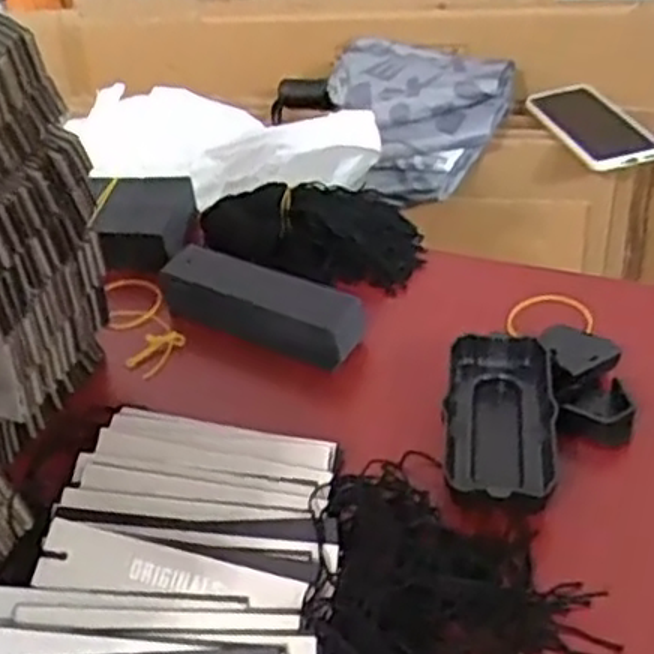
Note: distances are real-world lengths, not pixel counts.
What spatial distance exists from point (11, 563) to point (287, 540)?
0.138 m

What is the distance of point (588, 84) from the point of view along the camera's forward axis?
0.996 metres

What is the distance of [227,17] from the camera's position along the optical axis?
1.082 meters

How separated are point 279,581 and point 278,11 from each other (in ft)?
2.709

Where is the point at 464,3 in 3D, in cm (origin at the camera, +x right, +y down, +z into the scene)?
(15.4, -36.5, 101.3)

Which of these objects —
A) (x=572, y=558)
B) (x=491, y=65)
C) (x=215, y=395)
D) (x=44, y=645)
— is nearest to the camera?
(x=44, y=645)

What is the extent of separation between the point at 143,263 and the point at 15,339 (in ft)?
0.581

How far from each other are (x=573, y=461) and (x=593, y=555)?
0.054 m

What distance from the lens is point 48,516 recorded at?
0.432m

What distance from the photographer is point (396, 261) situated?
1.864ft

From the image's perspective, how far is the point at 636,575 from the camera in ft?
1.325

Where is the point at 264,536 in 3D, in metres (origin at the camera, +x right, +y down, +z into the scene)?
(-0.029, 0.096, 0.412)

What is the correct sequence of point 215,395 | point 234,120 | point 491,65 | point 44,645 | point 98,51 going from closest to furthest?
1. point 44,645
2. point 215,395
3. point 234,120
4. point 491,65
5. point 98,51

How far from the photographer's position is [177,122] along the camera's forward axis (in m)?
0.859

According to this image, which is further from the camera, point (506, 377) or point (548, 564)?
point (506, 377)

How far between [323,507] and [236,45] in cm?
83.4

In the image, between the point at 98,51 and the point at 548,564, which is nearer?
the point at 548,564

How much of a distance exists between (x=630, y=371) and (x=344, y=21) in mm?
680

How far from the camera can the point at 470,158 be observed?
0.936 metres

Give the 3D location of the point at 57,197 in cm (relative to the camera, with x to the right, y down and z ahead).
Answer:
(-13.3, -6.4, 43.2)

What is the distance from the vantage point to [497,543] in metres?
0.417

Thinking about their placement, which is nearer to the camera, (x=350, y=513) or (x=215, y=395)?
(x=350, y=513)

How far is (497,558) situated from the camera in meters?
0.409
